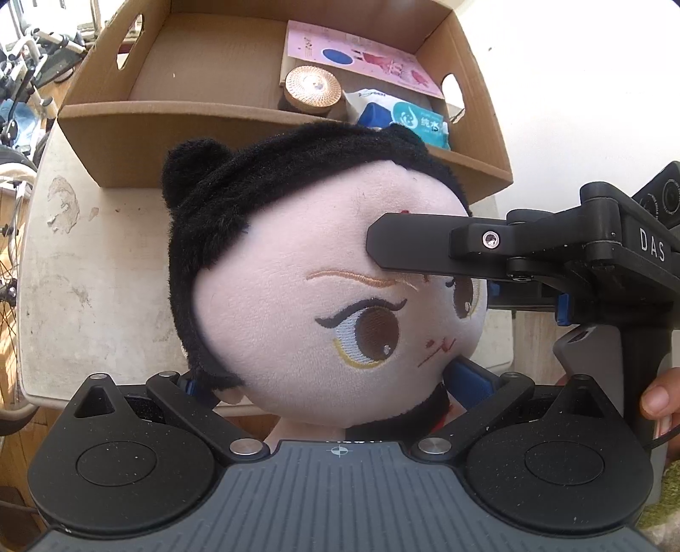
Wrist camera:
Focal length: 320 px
depth excess of the spot at column 441, row 152 over the spot at column 196, row 108:
0.071 m
the spot at column 401, row 76 vs the spot at column 72, row 285 closest:
The spot at column 72, row 285
the spot at column 401, row 76–the spot at column 72, row 285 distance:
0.398 m
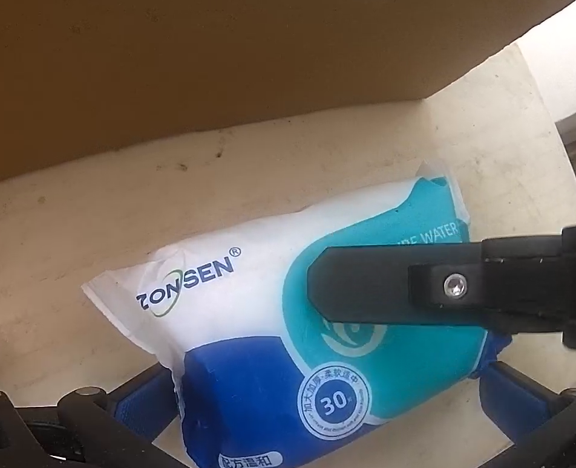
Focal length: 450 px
depth excess of the spot at column 497, row 206 over the spot at column 512, row 405:
0.119 m
the spot at column 458, row 157 vs the spot at column 111, row 401 closest:
The spot at column 111, row 401
the spot at column 287, row 200–the spot at column 119, row 451 distance:
0.125 m
